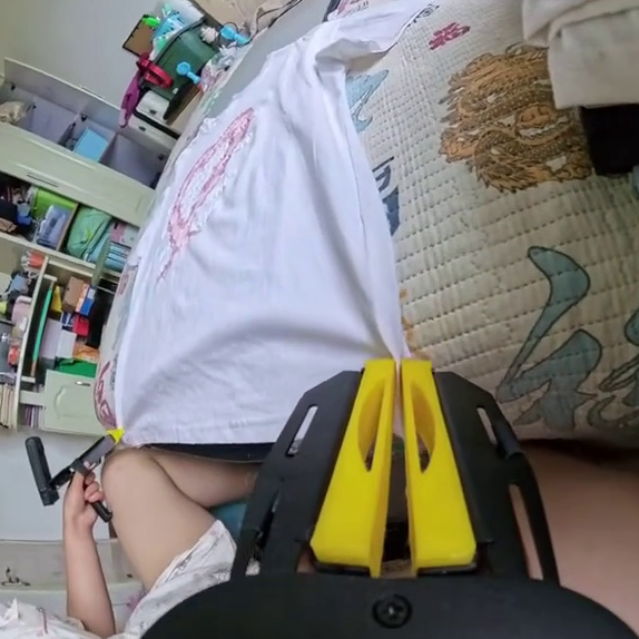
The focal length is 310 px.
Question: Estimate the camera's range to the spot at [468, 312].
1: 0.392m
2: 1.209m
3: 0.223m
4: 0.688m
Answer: 3: 0.223m

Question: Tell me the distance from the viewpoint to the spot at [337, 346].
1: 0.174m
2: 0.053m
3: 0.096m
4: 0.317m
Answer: 4: 0.317m

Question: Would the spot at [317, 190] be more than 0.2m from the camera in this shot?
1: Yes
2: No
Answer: 1: Yes

